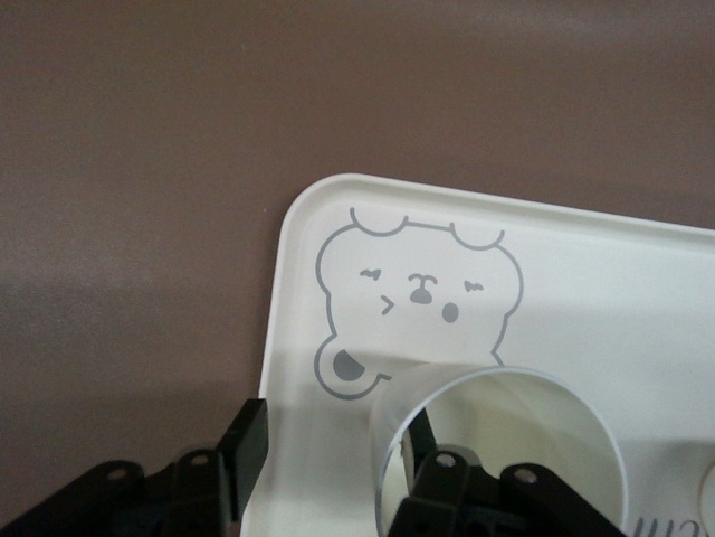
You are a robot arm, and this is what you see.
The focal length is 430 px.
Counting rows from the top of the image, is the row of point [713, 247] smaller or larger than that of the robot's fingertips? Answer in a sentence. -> The row number is smaller for point [713, 247].
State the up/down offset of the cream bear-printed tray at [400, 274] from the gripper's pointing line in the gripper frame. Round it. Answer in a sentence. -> Nudge it 6 centimetres up.
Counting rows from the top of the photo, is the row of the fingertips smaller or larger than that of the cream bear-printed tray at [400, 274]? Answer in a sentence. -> The row number is larger for the fingertips.
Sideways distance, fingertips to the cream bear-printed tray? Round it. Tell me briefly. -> Around 3 centimetres to the right.
